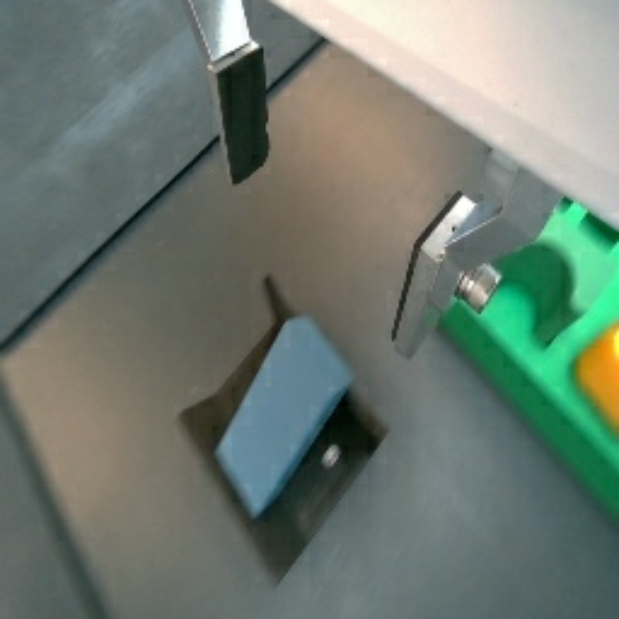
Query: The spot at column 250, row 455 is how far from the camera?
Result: I'd estimate 27.2 centimeters.
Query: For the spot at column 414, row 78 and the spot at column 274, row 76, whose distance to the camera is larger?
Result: The spot at column 274, row 76 lies farther out.
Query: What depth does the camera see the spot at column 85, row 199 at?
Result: The depth is 36.3 centimeters.
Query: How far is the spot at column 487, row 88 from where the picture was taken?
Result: It's about 6.7 centimeters away.
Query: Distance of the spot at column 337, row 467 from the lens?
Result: Close to 30.3 centimeters.
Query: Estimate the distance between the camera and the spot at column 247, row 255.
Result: Estimated at 37.1 centimeters.
